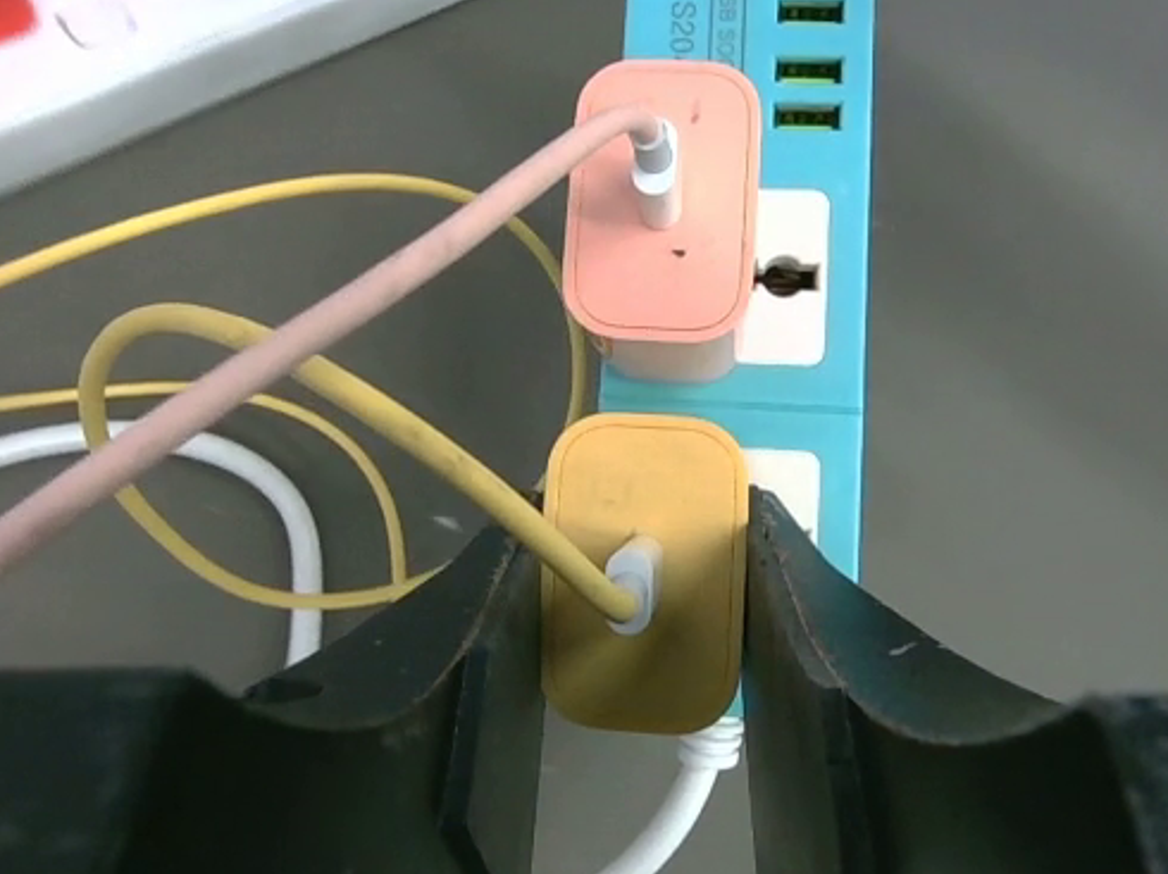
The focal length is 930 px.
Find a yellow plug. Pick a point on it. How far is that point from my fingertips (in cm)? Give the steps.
Where the fingertips would meet: pixel (642, 514), depth ≈ 14.9 cm
Yellow plug: pixel (649, 494), depth ≈ 12.7 cm
Ahead = object depth − fingertip depth = 12.7 − 14.9 = -2.2 cm
Right of the fingertips ≈ 0.1 cm
Down from the fingertips ≈ -0.6 cm
Straight-line distance = √(ahead² + right² + down²) = √((-2.2)² + 0.1² + (-0.6)²) = 2.3 cm
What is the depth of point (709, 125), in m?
0.138
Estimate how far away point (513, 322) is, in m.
0.278
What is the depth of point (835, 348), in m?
0.171
